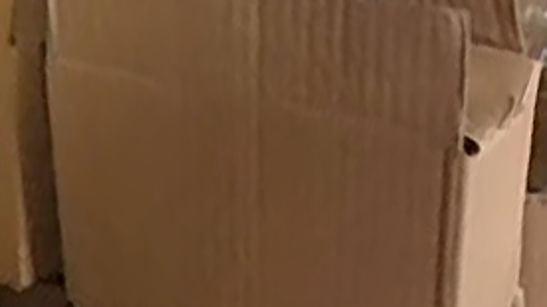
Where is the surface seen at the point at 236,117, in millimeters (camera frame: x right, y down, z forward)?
(-14, -13, 461)

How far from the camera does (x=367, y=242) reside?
0.463 metres

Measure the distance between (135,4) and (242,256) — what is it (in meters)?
0.108

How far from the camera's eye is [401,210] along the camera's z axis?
451 mm

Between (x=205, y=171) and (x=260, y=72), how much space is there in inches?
2.08

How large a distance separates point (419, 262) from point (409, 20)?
3.85 inches

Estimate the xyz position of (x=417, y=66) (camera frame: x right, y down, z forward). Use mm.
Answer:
(49, -30, 416)

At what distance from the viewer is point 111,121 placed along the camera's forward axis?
0.485m

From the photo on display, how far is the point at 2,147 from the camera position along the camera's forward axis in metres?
0.534

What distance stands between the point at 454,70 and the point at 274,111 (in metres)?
0.073

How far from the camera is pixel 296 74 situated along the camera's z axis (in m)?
0.441

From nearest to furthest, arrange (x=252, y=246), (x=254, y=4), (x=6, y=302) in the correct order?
(x=254, y=4) → (x=252, y=246) → (x=6, y=302)

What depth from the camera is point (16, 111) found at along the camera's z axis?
525mm

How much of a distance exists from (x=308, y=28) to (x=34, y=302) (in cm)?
20.4

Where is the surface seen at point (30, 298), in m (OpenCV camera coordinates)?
(-0.107, 0.064, 0.555)

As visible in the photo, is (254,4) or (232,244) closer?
(254,4)

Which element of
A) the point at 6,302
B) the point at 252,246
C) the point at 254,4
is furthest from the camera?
the point at 6,302

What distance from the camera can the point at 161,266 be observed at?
1.663ft

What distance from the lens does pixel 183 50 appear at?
45.6 cm

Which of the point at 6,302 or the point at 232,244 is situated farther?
the point at 6,302

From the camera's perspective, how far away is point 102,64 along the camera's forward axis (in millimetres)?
474

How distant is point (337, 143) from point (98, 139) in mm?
102
